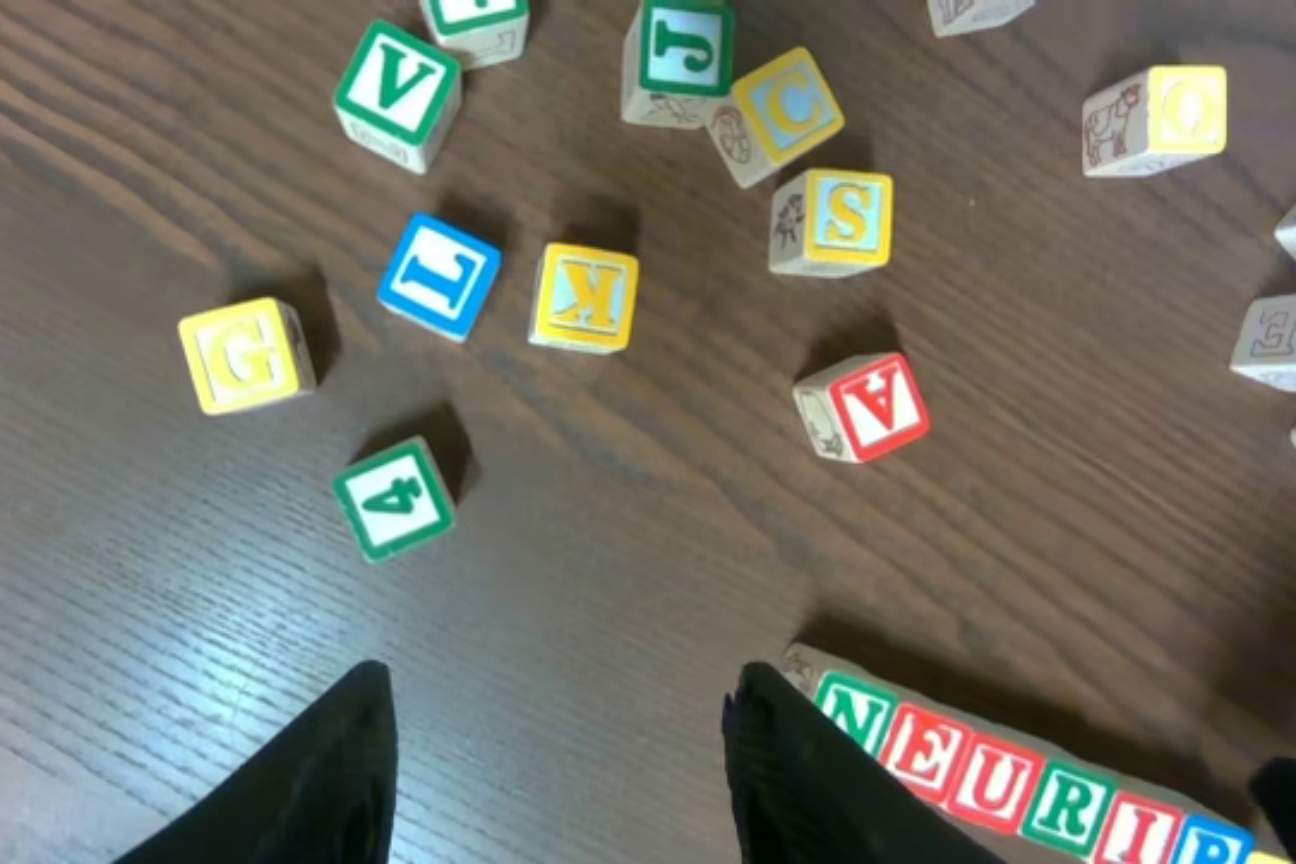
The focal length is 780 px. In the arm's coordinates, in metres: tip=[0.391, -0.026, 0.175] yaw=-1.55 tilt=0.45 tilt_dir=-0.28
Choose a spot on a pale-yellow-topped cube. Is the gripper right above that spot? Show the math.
Pale-yellow-topped cube: pixel (243, 339)
Where the gripper would land: (478, 515)
Gap right in the image ≈ -0.073 m
Gap up in the image ≈ 0.058 m
Image right, in the arm's axes = (cos(yaw), sin(yaw)) = (cos(-1.55), sin(-1.55)) = (0.021, -1.000)
Image up, in the arm's axes = (-sin(yaw), cos(yaw)) = (1.000, 0.021)
Move = gap right × image right + gap up × image up = -0.073 × (0.021, -1.000) + 0.058 × (1.000, 0.021) = (0.056, 0.074) m
New position = tip + move = (0.391, -0.026) + (0.056, 0.074) = (0.447, 0.048) m
Length of the move = √(0.056² + 0.074²) = 0.093 m
Lined up (within 0.02 m)? 0.093 ≥ 0.02, so no
